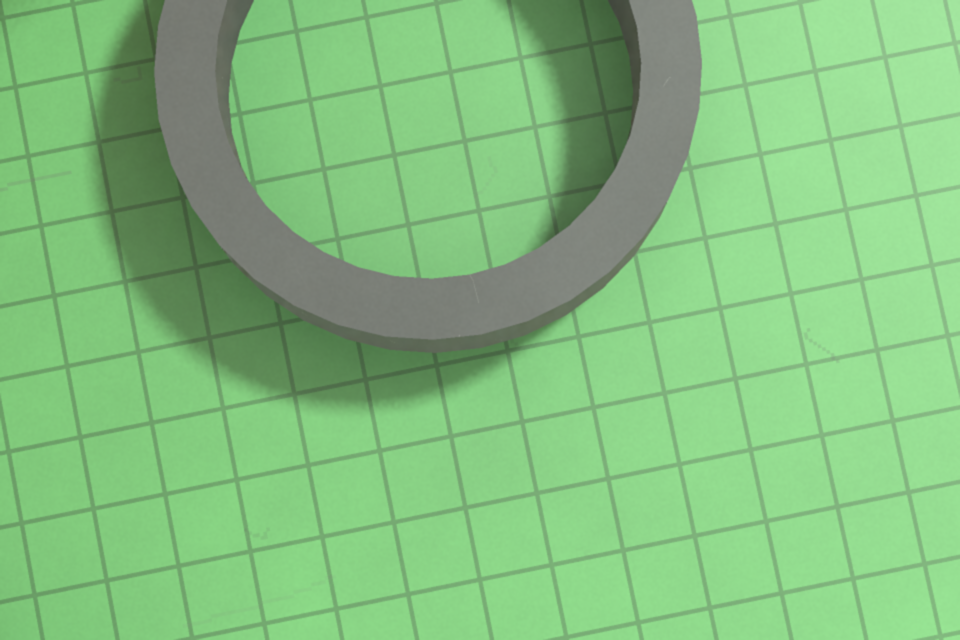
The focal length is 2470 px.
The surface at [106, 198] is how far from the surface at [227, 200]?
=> ~0.035m
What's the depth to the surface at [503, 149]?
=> ~0.463m
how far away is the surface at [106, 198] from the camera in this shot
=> ~0.462m
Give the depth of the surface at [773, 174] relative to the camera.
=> ~0.462m
